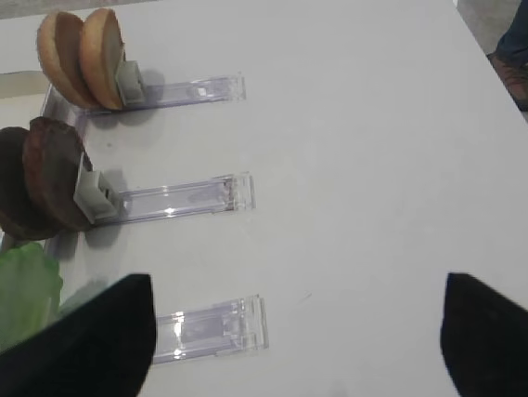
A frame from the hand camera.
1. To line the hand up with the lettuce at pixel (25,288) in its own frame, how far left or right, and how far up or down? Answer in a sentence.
The alignment correction needed for the lettuce at pixel (25,288) in gripper coordinates is 16.7 cm to the left and 8.0 cm down.
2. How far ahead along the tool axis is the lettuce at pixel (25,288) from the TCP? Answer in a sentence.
Along where the gripper points, the separation between its tips and the lettuce at pixel (25,288) is 13.9 cm.
